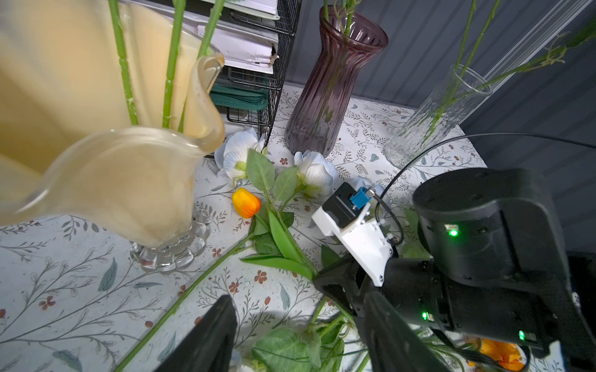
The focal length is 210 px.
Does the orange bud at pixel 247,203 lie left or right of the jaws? left
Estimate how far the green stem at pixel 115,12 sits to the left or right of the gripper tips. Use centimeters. left 12
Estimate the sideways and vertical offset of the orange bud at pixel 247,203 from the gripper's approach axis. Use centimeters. left 7 and down 7
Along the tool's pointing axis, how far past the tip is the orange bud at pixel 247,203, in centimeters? 19
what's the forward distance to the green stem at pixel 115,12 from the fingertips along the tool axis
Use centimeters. 11
